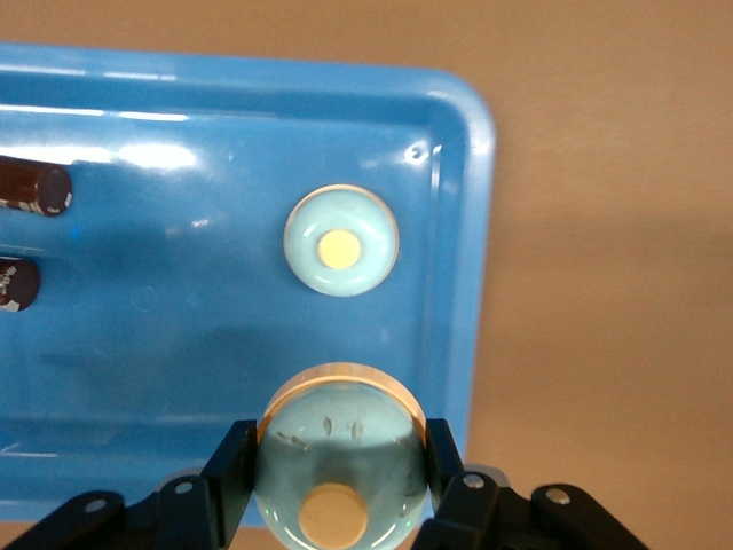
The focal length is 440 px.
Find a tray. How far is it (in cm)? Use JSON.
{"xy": [172, 317], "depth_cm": 27.2}
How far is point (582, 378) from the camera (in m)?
0.289
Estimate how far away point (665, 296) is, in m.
0.280
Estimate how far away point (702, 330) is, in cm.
28.5
